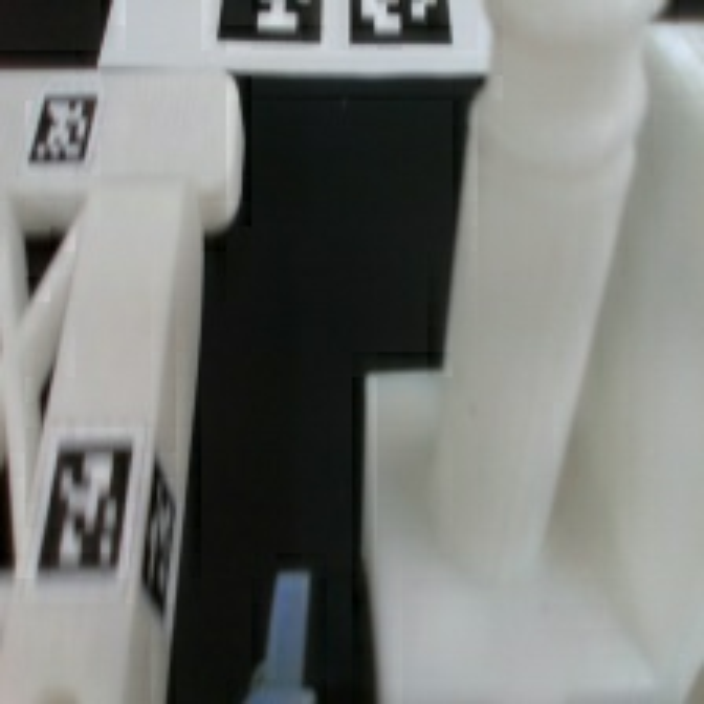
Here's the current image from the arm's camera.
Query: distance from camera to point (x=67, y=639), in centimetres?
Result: Approximately 11.5 cm.
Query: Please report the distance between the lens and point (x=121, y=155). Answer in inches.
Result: Approximately 6.9 in.
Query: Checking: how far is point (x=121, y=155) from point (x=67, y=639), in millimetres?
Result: Approximately 99 mm.
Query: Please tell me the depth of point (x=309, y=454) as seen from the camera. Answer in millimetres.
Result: Approximately 163 mm.
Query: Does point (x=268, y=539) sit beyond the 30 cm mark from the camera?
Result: No.
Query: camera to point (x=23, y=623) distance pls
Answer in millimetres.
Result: Approximately 115 mm.
